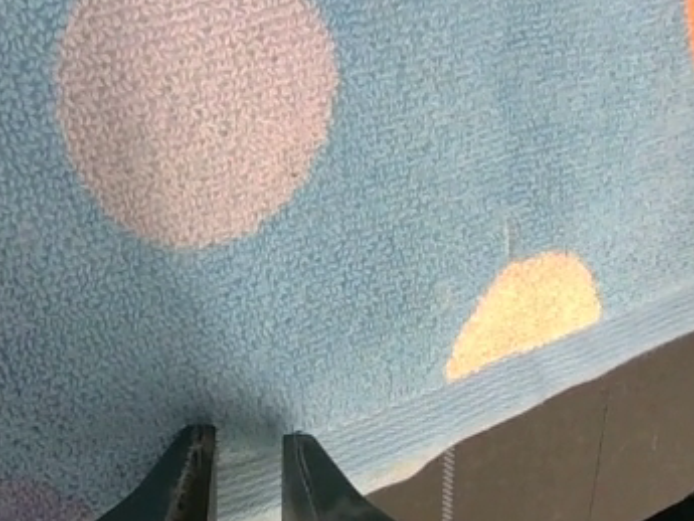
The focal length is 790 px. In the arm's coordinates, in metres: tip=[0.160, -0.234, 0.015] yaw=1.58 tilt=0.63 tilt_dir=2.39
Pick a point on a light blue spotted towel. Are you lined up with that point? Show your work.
Light blue spotted towel: pixel (57, 167)
Going straight down, the gripper lands at: (238, 443)
Gap right in the image ≈ -0.029 m
Gap up in the image ≈ 0.055 m
Image right, in the arm's axes = (cos(yaw), sin(yaw)) = (cos(1.58), sin(1.58)) = (-0.009, 1.000)
Image up, in the arm's axes = (-sin(yaw), cos(yaw)) = (-1.000, -0.009)
Move = gap right × image right + gap up × image up = -0.029 × (-0.009, 1.000) + 0.055 × (-1.000, -0.009) = (-0.055, -0.029) m
Target = tip + move = (0.160, -0.234) + (-0.055, -0.029) = (0.105, -0.263) m
Distance to move = √((-0.055)² + (-0.029)²) = 0.062 m
Lined up (within 0.02 m)? 0.062 ≥ 0.02, so no
